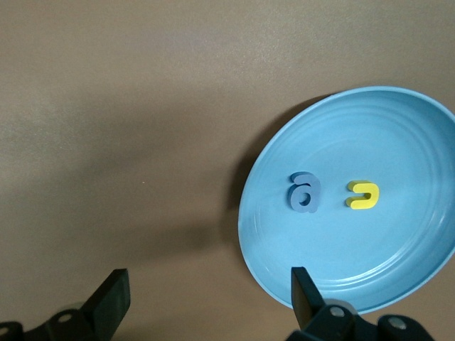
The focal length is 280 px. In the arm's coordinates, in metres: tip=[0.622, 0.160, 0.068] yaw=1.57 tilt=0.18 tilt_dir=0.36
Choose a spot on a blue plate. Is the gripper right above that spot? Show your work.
Blue plate: at (387, 136)
Going straight down, the gripper lands at: (209, 218)
Offset right in the image ≈ 0.146 m
Offset up in the image ≈ 0.066 m
Image right, in the arm's axes = (cos(yaw), sin(yaw)) = (cos(1.57), sin(1.57)) = (0.001, 1.000)
Image up, in the arm's axes = (-sin(yaw), cos(yaw)) = (-1.000, 0.001)
Move = offset right × image right + offset up × image up = 0.146 × (0.001, 1.000) + 0.066 × (-1.000, 0.001) = (-0.066, 0.146) m
Goal = tip + move = (0.622, 0.160) + (-0.066, 0.146) = (0.556, 0.306) m
Distance to move = √((-0.066)² + 0.146²) = 0.160 m
Lined up (within 0.02 m)? 0.160 ≥ 0.02, so no
